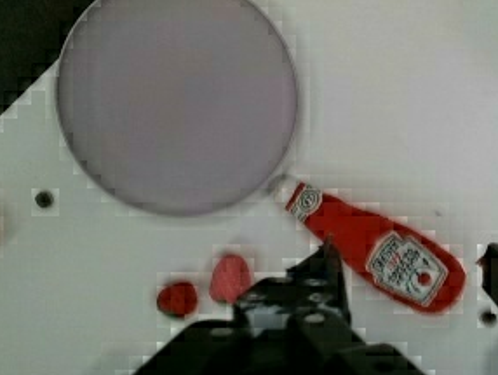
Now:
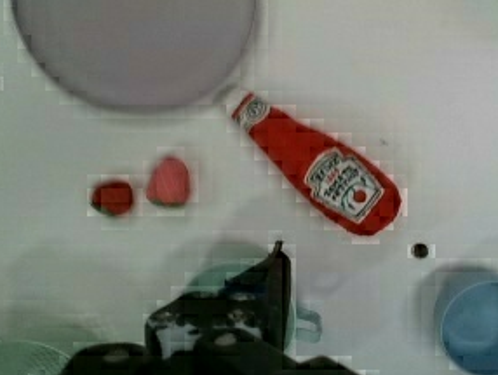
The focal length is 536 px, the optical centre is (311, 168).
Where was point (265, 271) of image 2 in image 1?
on the gripper
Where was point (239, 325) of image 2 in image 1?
on the gripper
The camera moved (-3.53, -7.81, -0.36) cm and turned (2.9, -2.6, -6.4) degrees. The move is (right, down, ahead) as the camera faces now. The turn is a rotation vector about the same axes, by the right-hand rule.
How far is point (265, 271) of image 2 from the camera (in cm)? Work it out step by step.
Same point in image 1: it moves with the camera, so can't triangulate
Depth by eye: about 13.6 cm
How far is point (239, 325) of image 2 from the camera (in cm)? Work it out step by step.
Same point in image 1: it moves with the camera, so can't triangulate
Depth by eye: about 10.9 cm
